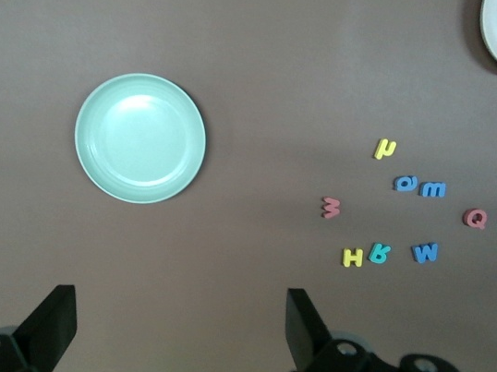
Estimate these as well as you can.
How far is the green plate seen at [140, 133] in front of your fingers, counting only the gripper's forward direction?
40.8 centimeters.
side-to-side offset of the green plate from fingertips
9.0 centimeters to the left.
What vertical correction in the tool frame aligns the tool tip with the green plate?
8.5 centimeters up.
